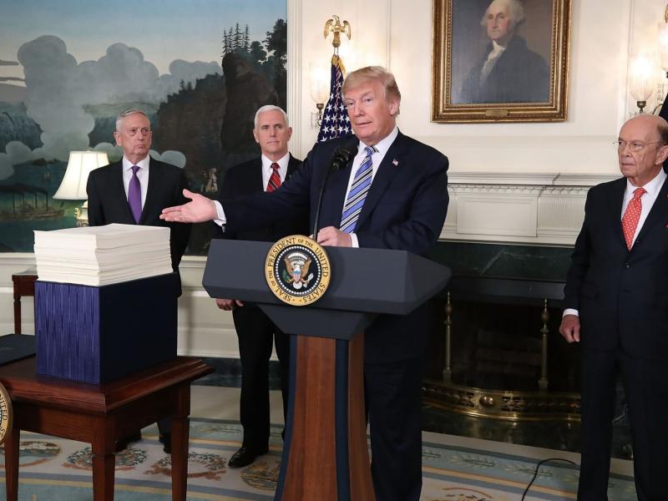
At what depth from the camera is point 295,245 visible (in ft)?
6.22

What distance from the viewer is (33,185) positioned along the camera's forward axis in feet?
18.9

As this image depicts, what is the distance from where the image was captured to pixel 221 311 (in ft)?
18.3

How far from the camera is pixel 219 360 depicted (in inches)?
219

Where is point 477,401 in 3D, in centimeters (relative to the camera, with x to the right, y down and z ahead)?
(95, 100, 479)

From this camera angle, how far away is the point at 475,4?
4.79 metres

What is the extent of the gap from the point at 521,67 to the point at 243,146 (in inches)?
84.1

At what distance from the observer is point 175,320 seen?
253 centimetres

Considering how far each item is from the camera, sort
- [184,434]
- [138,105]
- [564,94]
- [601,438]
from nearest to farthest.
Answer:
[184,434]
[601,438]
[564,94]
[138,105]

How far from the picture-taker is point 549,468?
3778mm

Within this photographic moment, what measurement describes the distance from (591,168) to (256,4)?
2.71m

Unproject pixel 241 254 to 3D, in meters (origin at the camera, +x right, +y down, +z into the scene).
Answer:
(-0.26, 0.01, 2.02)

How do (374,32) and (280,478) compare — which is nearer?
(280,478)

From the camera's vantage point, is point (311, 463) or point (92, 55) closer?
point (311, 463)

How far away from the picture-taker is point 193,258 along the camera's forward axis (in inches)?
221

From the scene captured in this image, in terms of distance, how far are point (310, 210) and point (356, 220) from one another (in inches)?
16.3

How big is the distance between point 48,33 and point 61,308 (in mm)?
4219

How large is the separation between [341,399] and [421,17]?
355cm

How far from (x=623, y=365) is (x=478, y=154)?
2.20 m

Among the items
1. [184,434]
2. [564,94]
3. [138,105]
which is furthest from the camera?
[138,105]

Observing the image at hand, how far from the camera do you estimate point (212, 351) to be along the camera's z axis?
5.60 m

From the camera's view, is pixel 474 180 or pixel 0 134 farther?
pixel 0 134

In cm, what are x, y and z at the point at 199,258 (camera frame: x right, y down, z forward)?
(-103, 6, 560)
